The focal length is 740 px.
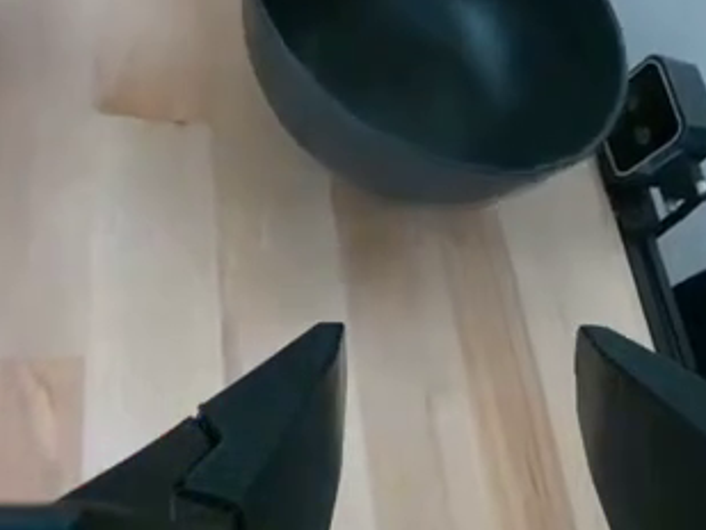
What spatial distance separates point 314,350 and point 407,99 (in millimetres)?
227

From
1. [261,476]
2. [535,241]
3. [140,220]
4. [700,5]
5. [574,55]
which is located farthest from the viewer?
[700,5]

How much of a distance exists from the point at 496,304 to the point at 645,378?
21.9 cm

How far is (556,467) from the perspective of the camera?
0.920ft

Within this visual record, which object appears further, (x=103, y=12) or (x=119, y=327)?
(x=103, y=12)

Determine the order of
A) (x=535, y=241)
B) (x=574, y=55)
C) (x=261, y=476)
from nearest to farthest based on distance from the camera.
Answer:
(x=261, y=476)
(x=574, y=55)
(x=535, y=241)

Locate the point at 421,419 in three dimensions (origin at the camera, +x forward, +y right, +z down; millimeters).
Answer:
(270, 25, 55)

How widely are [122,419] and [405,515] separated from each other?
0.322 feet

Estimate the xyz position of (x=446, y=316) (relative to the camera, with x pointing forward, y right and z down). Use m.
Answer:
(0.291, 0.037, 0.020)

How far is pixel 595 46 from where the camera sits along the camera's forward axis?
28.0 centimetres

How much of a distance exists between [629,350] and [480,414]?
0.627 ft

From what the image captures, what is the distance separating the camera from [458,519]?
0.259m

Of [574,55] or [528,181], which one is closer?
[528,181]

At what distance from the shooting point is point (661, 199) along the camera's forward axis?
32.9 centimetres

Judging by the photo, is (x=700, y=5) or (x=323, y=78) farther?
(x=700, y=5)

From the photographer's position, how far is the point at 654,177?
32.5 centimetres

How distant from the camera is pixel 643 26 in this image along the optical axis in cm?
175.8

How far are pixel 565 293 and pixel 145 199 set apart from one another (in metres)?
0.176

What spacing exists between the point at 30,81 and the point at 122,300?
91 mm

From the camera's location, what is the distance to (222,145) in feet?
0.944

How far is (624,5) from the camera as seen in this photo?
5.793 ft

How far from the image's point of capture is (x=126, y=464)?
67 millimetres

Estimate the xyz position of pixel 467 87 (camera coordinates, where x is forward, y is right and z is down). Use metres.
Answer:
(0.311, 0.049, -0.076)
